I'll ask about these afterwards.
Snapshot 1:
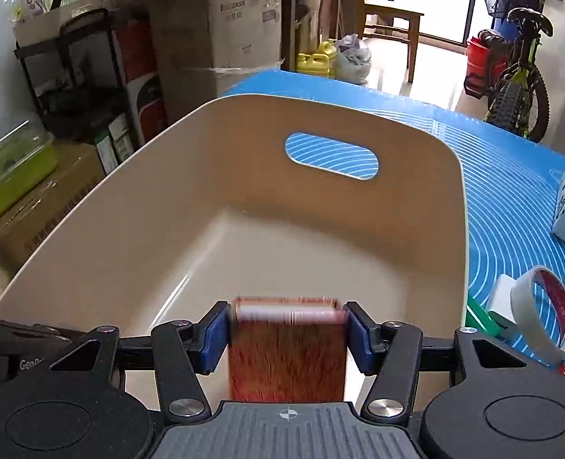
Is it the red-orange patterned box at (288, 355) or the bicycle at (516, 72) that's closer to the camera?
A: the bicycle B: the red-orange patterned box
B
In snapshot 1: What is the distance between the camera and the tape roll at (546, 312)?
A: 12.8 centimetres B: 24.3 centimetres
B
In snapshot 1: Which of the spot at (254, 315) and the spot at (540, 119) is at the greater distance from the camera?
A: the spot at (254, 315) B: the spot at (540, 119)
B
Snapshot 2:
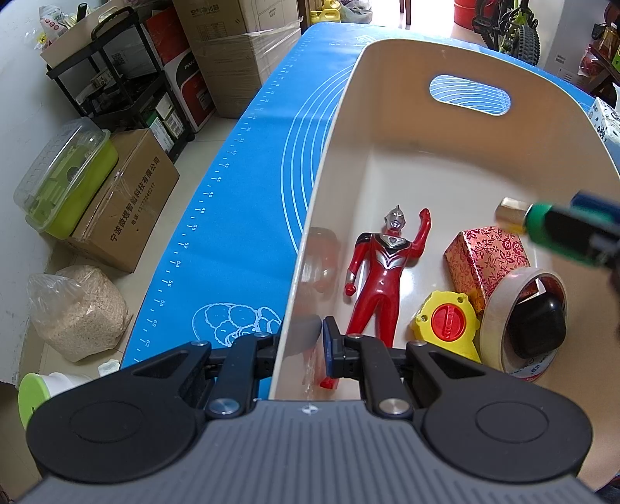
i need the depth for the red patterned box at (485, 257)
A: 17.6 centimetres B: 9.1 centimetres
A
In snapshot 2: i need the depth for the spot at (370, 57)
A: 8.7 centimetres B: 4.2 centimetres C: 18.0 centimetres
C
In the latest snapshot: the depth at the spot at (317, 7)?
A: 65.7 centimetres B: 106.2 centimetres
B
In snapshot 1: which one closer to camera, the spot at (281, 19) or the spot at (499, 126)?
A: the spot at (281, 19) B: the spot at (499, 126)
B
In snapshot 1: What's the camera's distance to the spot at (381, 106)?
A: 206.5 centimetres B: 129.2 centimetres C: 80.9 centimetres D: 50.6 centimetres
D
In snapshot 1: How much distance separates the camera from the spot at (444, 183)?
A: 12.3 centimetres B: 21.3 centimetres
B
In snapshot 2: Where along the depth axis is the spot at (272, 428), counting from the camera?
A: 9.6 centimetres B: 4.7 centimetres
B
